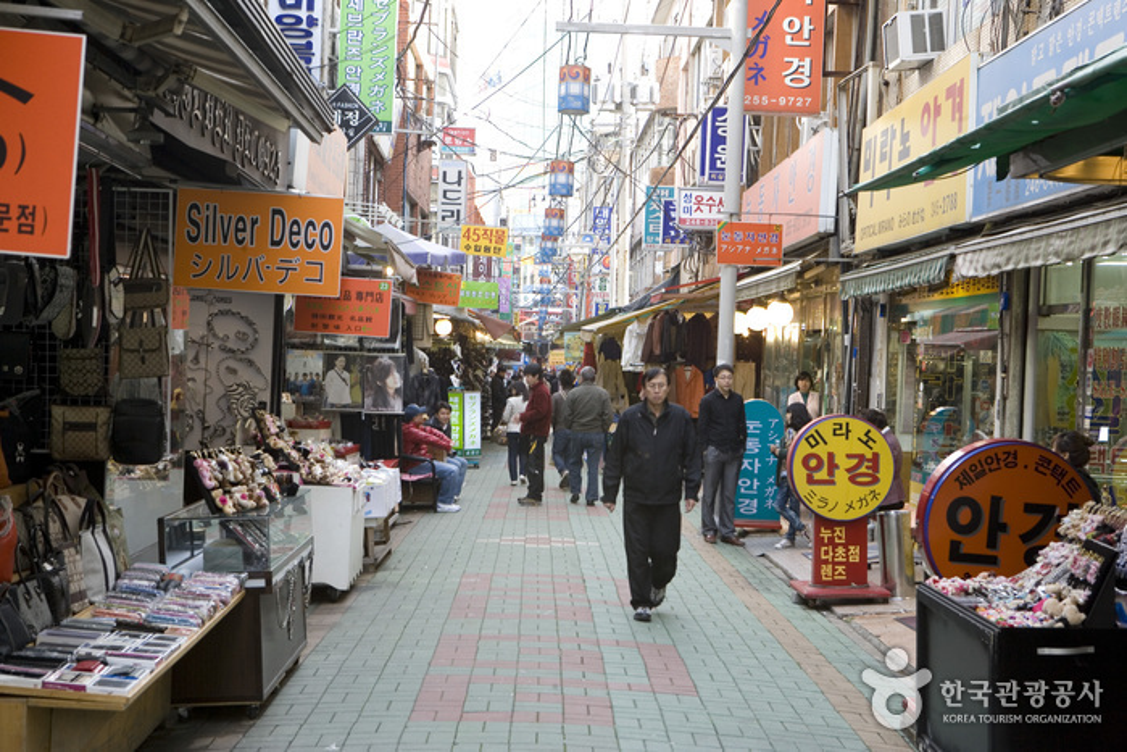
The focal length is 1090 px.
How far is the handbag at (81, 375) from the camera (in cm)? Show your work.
Edge pixels: (81, 348), (81, 397)
Physical span: about 27.4 cm
Apparent span = 397 - 348 = 49 px
Depth = focal length * physical span / apparent span = 1090 * 27.4 / 49 = 609.5 cm
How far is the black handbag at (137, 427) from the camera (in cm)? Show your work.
Edge pixels: (137, 397), (137, 465)
Physical span: about 38.1 cm
Apparent span = 465 - 397 = 68 px
Depth = focal length * physical span / apparent span = 1090 * 38.1 / 68 = 610.7 cm
